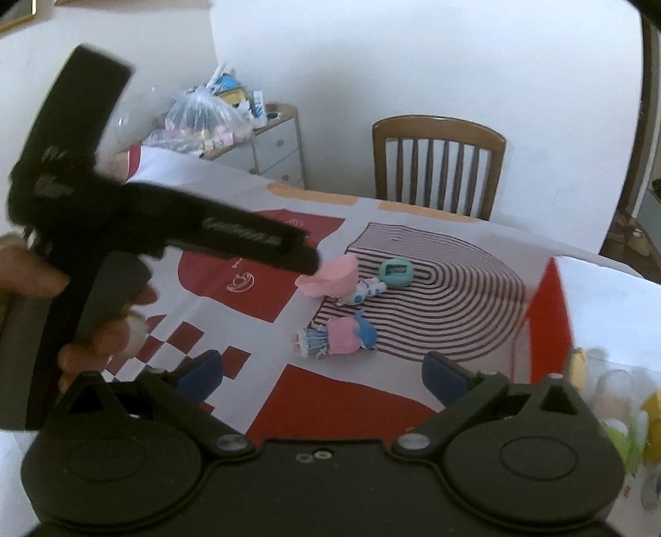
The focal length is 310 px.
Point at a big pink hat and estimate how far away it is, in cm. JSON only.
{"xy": [329, 276], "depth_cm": 32.2}
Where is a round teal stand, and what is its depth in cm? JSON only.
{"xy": [395, 272], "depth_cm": 32.9}
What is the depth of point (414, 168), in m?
1.001
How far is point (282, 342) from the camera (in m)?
0.298
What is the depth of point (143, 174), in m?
0.640
